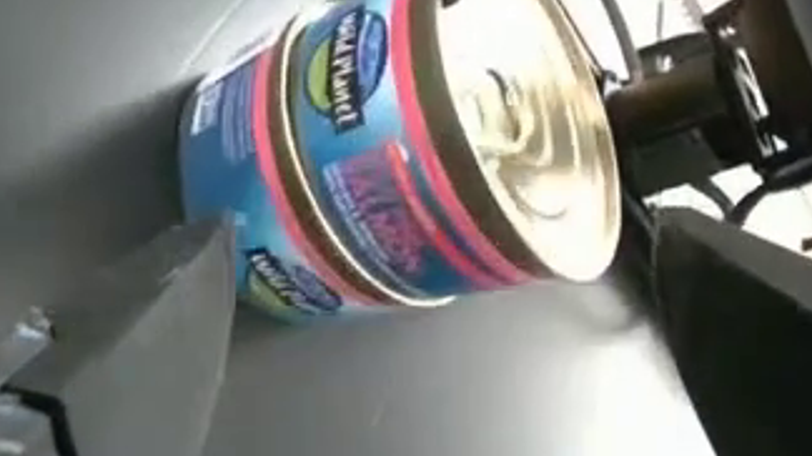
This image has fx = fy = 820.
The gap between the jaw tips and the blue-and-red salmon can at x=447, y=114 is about 0.06 metres.
